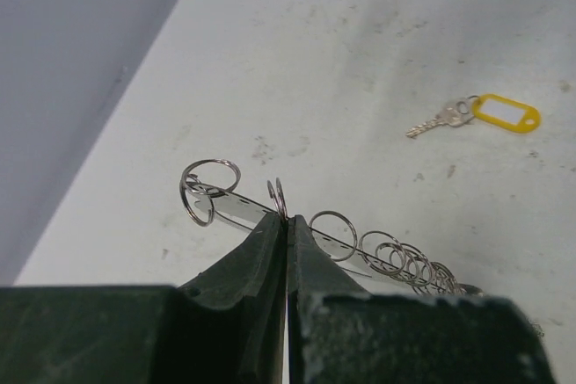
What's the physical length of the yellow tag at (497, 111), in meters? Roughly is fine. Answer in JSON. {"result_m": 0.05}
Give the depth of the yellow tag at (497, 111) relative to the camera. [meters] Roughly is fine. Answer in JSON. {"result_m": 0.28}
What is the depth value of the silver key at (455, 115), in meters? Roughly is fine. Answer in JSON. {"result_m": 0.30}
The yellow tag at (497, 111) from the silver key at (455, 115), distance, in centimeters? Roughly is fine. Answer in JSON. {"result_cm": 3}
